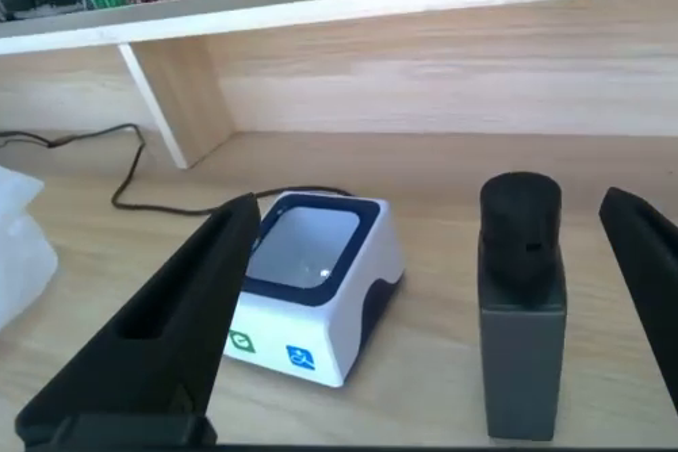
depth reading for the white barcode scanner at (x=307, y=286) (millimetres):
269
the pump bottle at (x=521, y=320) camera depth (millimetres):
166
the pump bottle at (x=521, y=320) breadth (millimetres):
31
